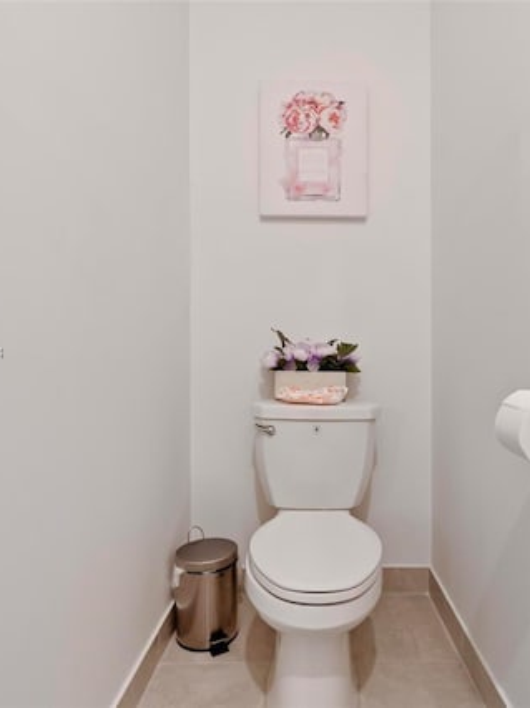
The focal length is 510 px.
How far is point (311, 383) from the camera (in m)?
1.663
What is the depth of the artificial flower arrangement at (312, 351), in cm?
169.6
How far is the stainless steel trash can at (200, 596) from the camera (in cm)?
148.6
